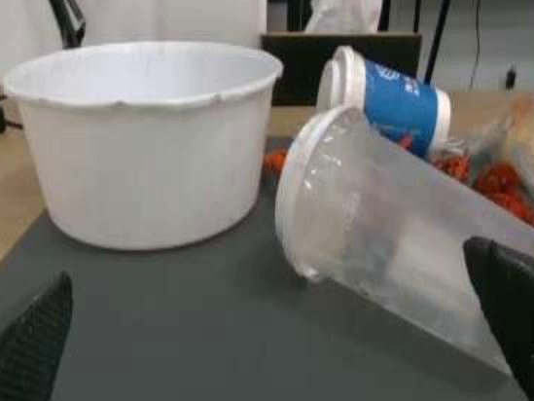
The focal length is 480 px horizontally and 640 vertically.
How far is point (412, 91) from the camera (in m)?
0.47
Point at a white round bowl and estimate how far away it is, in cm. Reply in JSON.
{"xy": [149, 138], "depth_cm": 31.4}
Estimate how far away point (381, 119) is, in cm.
46.6
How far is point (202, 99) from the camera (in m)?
0.31
